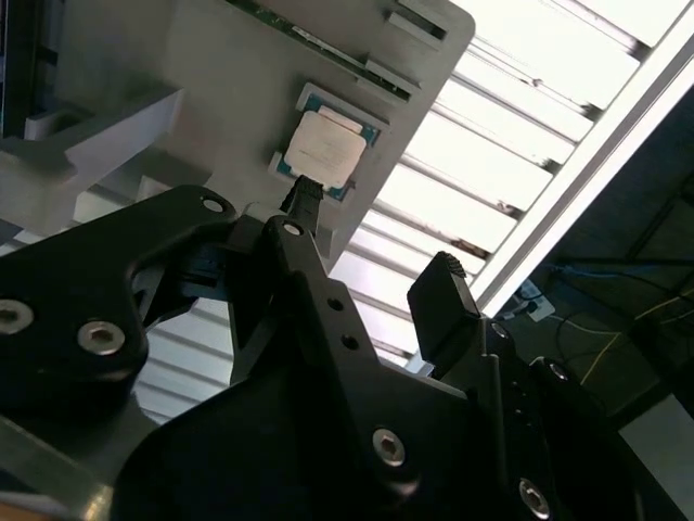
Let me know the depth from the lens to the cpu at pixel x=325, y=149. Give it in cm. 26.9 cm
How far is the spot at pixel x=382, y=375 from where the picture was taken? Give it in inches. 3.0 in
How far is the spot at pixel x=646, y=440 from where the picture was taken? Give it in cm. 152.3 cm
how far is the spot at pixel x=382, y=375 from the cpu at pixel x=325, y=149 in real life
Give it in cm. 21.2 cm
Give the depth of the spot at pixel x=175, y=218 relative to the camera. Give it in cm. 9.7 cm
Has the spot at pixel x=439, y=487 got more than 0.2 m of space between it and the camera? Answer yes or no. no
